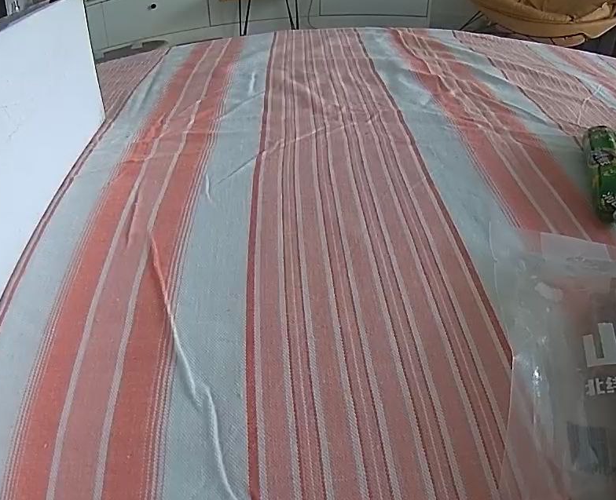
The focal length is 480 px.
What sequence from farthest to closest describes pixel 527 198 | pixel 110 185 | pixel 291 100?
1. pixel 291 100
2. pixel 110 185
3. pixel 527 198

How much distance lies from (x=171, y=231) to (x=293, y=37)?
1.164ft

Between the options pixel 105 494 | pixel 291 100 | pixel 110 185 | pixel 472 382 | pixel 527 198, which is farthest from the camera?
pixel 291 100

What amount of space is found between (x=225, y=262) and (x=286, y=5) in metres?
2.778

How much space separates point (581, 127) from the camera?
310mm

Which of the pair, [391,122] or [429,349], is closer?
[429,349]

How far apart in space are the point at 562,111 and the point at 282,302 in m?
0.288

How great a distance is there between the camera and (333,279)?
0.596 feet

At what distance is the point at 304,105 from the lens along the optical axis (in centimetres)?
32.1

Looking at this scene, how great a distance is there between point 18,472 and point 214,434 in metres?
0.069

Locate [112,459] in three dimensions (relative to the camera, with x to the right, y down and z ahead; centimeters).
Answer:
(-6.0, 5.8, 12.7)

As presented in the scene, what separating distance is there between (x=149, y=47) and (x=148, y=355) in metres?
2.747

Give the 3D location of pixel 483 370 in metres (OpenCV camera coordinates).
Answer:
(0.056, 0.037, 0.145)

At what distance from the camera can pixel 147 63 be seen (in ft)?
1.502

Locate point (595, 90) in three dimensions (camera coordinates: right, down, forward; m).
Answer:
(0.260, -0.171, 0.391)

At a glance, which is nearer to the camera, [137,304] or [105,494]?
[105,494]

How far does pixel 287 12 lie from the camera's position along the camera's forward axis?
8.491ft

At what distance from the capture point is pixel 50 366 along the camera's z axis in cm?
15.7

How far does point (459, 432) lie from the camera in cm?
12.7

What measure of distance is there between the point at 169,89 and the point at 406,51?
21.8cm

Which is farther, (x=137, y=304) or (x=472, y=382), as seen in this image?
(x=137, y=304)

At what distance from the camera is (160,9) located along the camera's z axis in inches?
99.09

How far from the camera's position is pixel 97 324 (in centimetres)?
17.1
